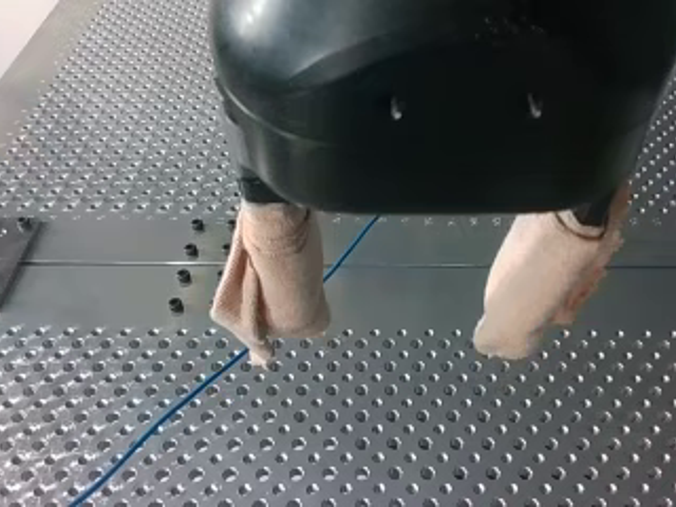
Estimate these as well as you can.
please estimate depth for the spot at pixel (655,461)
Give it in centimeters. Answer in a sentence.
The depth is 39.7 centimetres.

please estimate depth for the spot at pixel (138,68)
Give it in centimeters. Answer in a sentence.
The depth is 76.8 centimetres.

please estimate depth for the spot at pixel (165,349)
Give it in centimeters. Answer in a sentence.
The depth is 46.8 centimetres.

